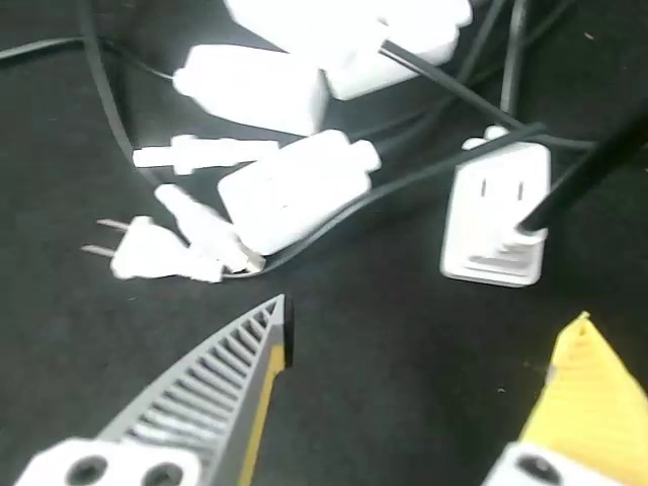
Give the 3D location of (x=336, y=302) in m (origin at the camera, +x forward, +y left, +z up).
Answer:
(0.174, -0.009, -0.025)

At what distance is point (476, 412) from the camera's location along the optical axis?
0.164 m

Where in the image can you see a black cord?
(567, 185)

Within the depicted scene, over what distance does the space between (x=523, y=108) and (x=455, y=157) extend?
0.104ft

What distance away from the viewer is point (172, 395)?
0.089 meters

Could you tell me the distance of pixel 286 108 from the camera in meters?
0.170

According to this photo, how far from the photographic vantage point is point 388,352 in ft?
0.558

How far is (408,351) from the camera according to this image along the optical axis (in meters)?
0.169

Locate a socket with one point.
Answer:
(496,223)

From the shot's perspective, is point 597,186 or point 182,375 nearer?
point 182,375

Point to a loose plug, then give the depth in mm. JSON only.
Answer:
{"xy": [152, 251], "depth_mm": 180}

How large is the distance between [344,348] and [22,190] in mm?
150

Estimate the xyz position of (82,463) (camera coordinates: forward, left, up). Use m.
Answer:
(0.071, 0.036, -0.035)

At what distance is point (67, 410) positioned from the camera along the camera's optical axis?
18.5 cm

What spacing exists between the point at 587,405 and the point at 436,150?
0.109 m

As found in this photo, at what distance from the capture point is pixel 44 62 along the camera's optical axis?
7.86 inches

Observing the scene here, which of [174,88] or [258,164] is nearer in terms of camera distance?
[258,164]

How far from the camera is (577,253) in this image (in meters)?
0.164

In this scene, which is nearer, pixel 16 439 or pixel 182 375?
pixel 182 375
